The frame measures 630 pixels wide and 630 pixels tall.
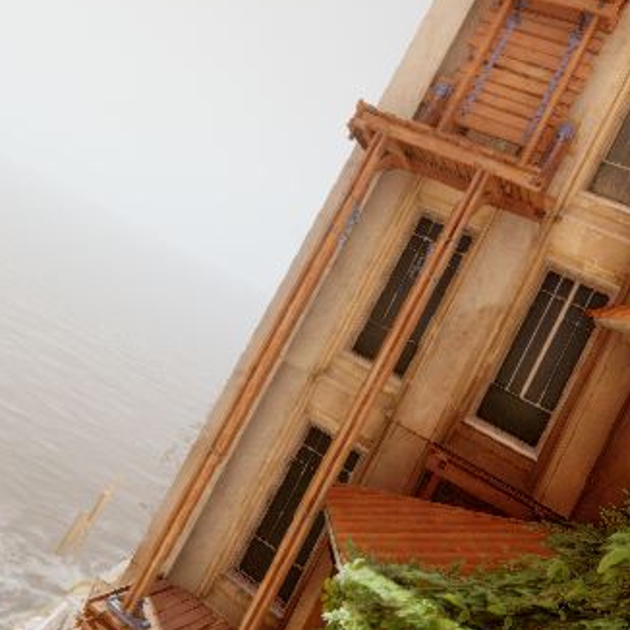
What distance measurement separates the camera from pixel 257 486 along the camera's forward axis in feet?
32.7

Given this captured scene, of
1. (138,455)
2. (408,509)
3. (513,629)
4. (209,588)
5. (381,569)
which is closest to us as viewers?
(513,629)

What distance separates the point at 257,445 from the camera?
391 inches

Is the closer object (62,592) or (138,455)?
(62,592)

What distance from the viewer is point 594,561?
6.01 metres

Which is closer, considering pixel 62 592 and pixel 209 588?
pixel 209 588

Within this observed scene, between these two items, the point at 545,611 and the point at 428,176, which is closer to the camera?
the point at 545,611

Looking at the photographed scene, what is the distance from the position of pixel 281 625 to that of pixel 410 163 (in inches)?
281

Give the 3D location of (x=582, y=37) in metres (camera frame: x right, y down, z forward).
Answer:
(4.10, -4.24, 8.83)

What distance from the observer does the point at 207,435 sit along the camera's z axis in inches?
400

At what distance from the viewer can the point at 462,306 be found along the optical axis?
909cm

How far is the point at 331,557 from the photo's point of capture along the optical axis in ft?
26.3

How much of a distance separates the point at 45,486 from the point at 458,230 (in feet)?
156

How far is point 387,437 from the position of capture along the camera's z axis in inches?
361

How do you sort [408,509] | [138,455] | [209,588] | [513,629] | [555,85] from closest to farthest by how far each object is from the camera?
[513,629] < [408,509] < [555,85] < [209,588] < [138,455]

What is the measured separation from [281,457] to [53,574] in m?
34.1

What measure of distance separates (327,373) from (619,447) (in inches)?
173

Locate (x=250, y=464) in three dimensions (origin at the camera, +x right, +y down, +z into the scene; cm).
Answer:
(-94, 230, 992)

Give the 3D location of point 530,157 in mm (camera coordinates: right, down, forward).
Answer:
(3301, -2403, 8973)

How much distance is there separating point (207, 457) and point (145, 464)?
5631cm

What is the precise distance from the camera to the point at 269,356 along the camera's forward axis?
8.48 m

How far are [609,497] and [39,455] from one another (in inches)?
2074

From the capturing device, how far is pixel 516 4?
958 cm
